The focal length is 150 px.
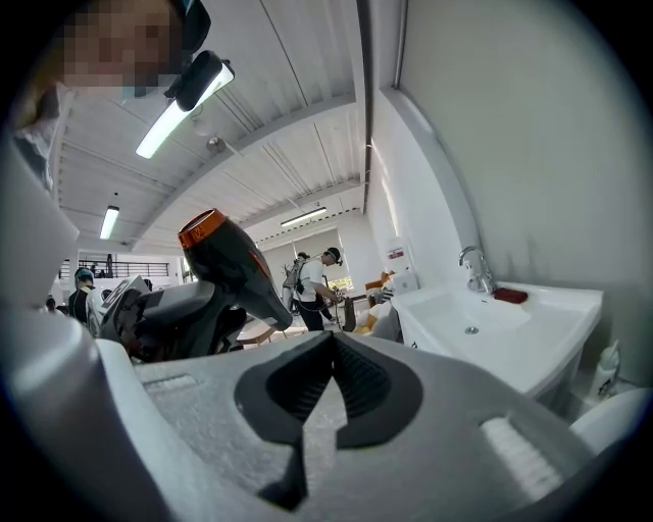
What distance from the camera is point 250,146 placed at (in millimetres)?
1490

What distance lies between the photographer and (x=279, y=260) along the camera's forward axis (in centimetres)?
430.1

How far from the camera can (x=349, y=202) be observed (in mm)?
4123

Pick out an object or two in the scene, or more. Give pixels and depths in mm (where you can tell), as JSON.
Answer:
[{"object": "sink counter", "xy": [556, 316]}, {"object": "small bottle", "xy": [609, 365]}, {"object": "hair dryer", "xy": [227, 263], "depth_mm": 164}]

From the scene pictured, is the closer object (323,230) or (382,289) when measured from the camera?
(382,289)

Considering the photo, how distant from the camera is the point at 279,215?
3.602 m

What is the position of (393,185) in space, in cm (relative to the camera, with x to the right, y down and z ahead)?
(81.9, -93.5, 180.3)

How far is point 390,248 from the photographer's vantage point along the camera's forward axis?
1981 millimetres

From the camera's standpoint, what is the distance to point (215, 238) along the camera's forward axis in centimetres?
15.2

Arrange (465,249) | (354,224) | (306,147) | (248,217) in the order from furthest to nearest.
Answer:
(354,224)
(248,217)
(306,147)
(465,249)

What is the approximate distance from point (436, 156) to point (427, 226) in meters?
0.611

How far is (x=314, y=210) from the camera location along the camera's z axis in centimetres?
353.2

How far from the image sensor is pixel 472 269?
68.9 centimetres

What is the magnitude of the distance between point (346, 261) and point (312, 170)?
8.411 feet

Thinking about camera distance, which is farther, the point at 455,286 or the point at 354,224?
the point at 354,224

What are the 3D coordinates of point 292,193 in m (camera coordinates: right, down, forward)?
(-0.810, -1.394, 3.150)

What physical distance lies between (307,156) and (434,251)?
226.3 cm

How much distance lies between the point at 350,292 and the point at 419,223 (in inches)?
127.30
